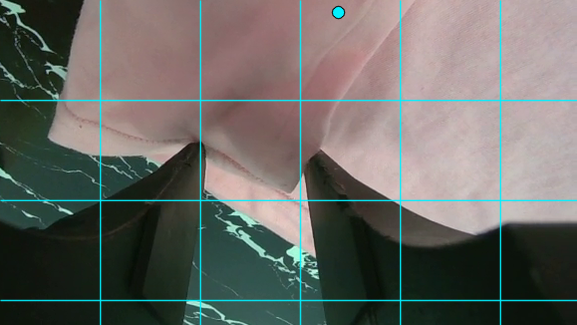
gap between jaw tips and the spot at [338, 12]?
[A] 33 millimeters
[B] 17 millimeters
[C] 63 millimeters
C
